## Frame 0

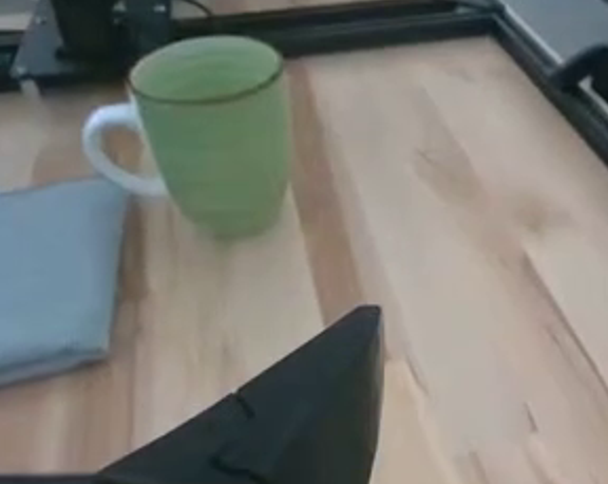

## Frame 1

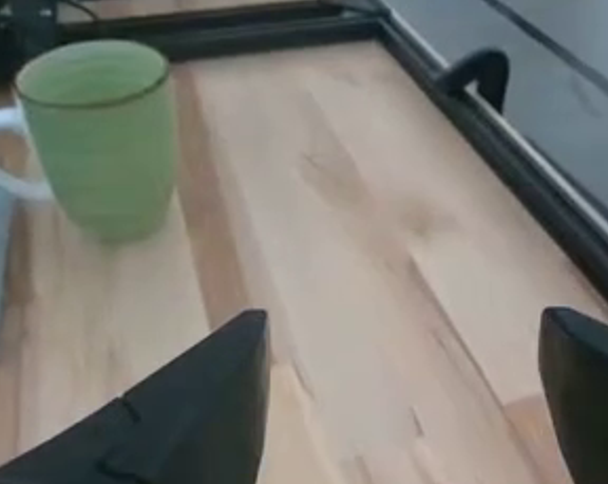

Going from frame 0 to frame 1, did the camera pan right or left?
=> right
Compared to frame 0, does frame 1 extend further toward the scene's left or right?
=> right
